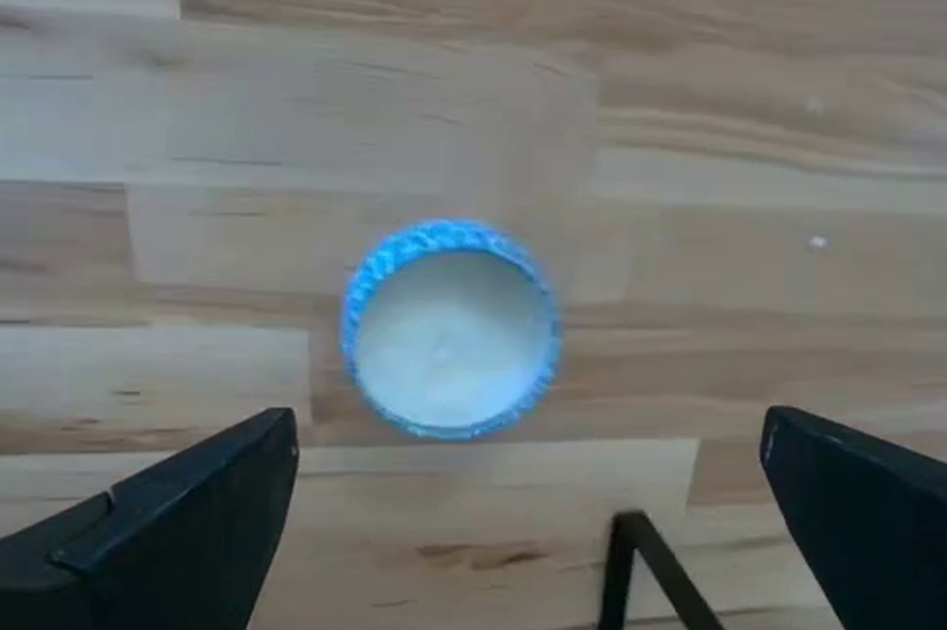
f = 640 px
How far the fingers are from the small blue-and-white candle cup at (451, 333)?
About 8.2 centimeters

